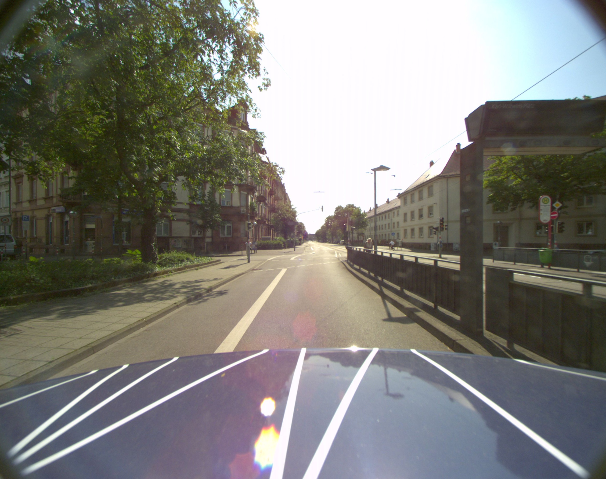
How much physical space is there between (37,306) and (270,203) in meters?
41.0

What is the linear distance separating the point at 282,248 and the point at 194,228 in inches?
562

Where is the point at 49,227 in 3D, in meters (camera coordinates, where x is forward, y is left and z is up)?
(20.69, 24.75, 1.37)

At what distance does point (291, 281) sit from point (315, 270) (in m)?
3.07

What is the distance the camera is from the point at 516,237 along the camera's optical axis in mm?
26055

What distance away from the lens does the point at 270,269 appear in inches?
492

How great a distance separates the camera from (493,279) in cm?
864

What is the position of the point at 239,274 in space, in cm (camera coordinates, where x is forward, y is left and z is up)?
(1073, 325, -163)

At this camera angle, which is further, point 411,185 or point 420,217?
point 411,185

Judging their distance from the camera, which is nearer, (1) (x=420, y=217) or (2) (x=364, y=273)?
(2) (x=364, y=273)

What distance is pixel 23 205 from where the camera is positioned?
2255 cm

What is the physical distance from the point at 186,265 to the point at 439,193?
3185cm

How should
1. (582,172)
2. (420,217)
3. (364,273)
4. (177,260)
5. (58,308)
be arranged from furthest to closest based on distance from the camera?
(420,217) > (582,172) > (177,260) > (364,273) > (58,308)

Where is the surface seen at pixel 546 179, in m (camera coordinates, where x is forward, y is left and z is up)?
(20.36, -23.18, 5.93)

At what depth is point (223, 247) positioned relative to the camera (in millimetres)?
25682

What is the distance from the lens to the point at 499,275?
31.8 ft

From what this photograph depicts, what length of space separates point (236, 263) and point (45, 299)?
32.3 ft

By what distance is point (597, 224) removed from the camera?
73.7ft

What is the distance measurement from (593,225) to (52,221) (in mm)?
55250

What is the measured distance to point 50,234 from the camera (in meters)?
20.7

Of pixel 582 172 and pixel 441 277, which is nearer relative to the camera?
pixel 441 277

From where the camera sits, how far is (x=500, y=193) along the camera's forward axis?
71.9ft

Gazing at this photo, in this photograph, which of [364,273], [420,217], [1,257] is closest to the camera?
[364,273]
